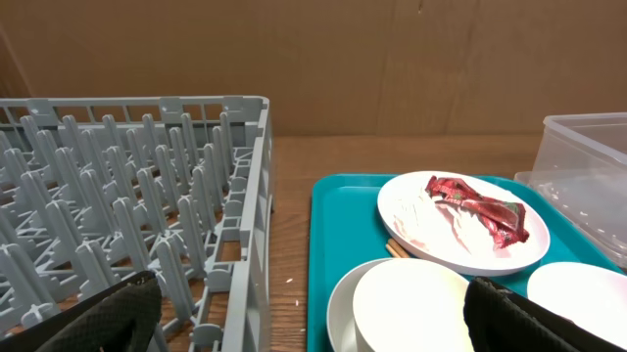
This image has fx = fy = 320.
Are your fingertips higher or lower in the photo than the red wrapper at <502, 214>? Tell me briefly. The fingertips are lower in the photo.
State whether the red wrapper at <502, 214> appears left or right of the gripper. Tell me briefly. Right for the red wrapper at <502, 214>.
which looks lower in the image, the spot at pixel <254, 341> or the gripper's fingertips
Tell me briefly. In the image, the spot at pixel <254, 341> appears lower than the gripper's fingertips.
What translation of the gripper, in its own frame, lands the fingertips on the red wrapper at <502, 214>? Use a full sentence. Move 0.200 metres to the right, 0.112 metres down and 0.215 metres forward.
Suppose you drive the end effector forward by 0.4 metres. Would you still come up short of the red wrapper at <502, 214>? No.
